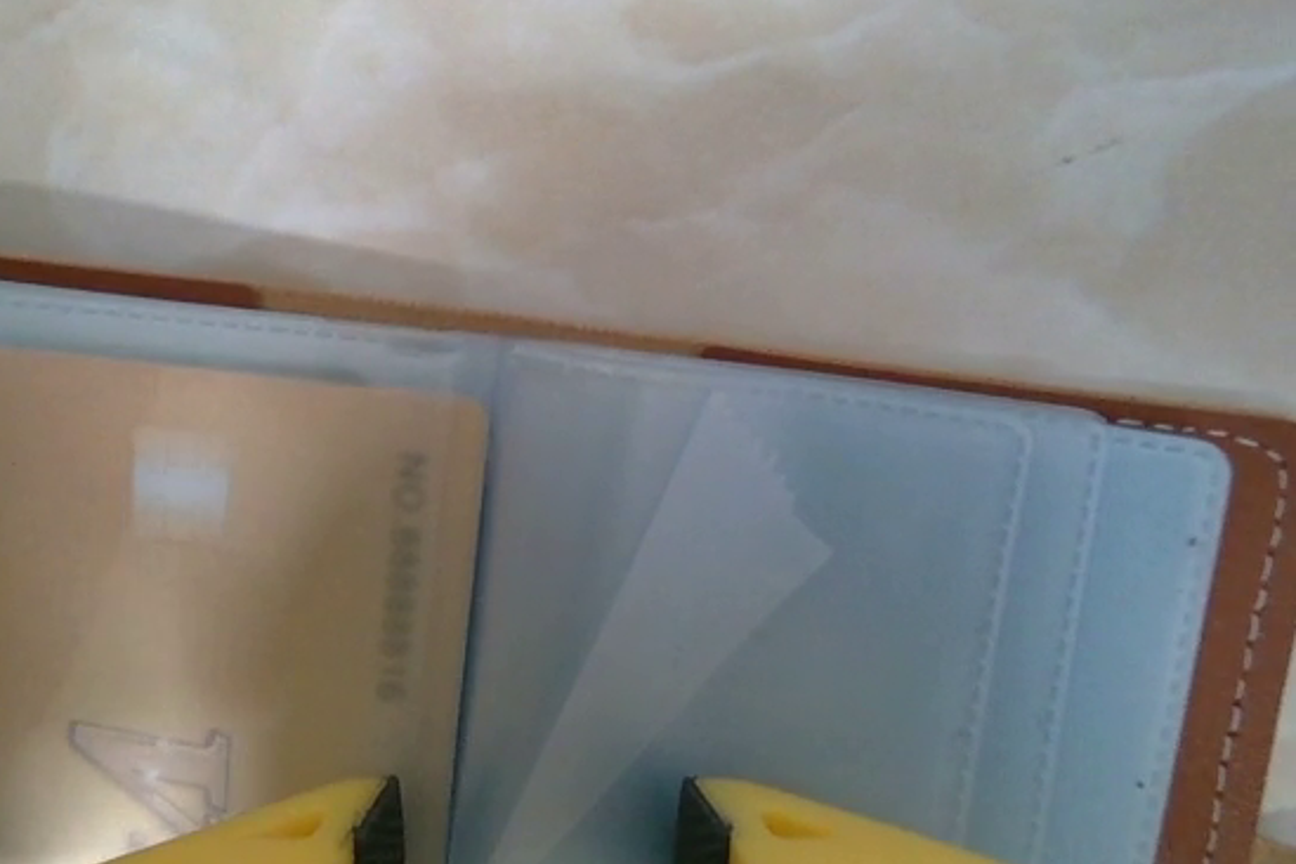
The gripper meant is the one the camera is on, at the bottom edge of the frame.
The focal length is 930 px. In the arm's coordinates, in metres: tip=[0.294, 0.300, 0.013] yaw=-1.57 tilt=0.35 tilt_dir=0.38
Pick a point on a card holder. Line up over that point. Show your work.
Card holder: at (1207, 607)
Spot straight below the gripper: (548, 817)
Gap right in the picture ≈ 0.059 m
Gap up in the picture ≈ 0.024 m
Picture right, in the arm's axes = (cos(yaw), sin(yaw)) = (cos(-1.57), sin(-1.57)) = (0.001, -1.000)
Picture up, in the arm's axes = (-sin(yaw), cos(yaw)) = (1.000, 0.001)
Move = gap right × picture right + gap up × picture up = 0.059 × (0.001, -1.000) + 0.024 × (1.000, 0.001) = (0.024, -0.059) m
New position = tip + move = (0.294, 0.300) + (0.024, -0.059) = (0.318, 0.241) m
Length of the move = √(0.024² + (-0.059)²) = 0.064 m
Lined up already (within 0.02 m)? 0.064 ≥ 0.02, so no
